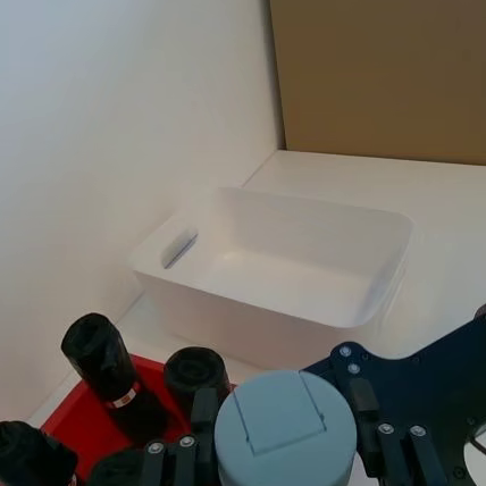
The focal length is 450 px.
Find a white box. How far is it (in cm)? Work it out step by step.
Pixel: (267, 278)
Opposite edges: (252, 362), (279, 195)
Size in the image = √((279 − 252)² + (362 − 195)²) = 169 px
Actual size ≈ 21.9 cm
Depth = focal length × actual size ÷ size in the image = 450 × 21.9 ÷ 169 = 58.3 cm
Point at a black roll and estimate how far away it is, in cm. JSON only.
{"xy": [93, 346], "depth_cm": 36.1}
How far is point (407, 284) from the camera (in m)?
0.60
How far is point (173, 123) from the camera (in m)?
0.66
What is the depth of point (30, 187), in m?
0.47
